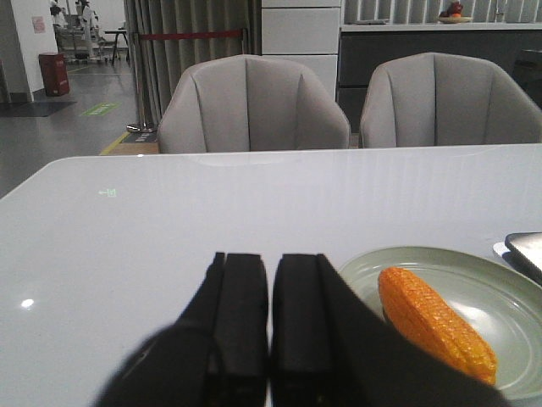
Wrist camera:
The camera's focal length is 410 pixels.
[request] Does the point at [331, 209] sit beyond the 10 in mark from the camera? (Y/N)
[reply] Y
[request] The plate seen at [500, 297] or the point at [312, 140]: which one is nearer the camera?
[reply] plate seen at [500, 297]
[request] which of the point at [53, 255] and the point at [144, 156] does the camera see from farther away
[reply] point at [144, 156]
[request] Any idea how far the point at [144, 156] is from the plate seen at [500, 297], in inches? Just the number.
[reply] 26.2
